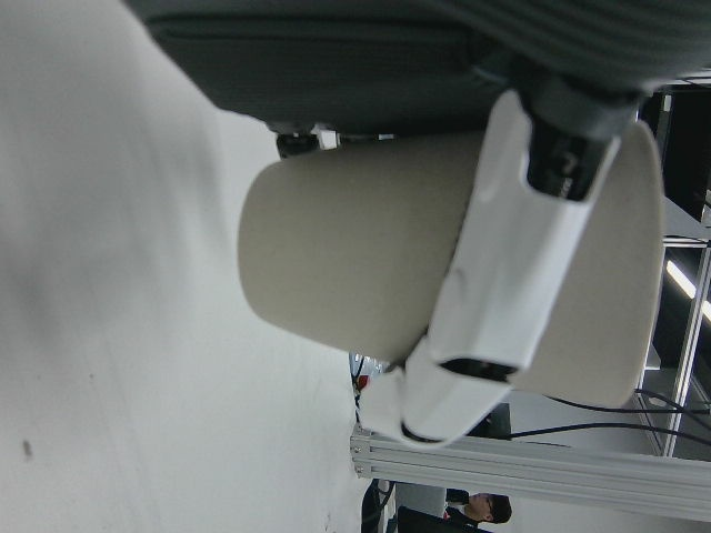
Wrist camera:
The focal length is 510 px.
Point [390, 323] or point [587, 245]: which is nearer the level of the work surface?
It's point [390, 323].
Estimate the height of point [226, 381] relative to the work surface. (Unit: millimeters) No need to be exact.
Its height is 0 mm.
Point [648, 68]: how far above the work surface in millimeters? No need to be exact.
Its height is 177 mm.
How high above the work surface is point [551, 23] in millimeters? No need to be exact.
It's 166 mm up.
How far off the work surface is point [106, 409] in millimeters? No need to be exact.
Its height is 0 mm.
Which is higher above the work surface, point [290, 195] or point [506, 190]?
It's point [506, 190].
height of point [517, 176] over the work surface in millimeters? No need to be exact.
Its height is 164 mm.
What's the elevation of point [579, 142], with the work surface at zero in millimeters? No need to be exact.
It's 171 mm up.
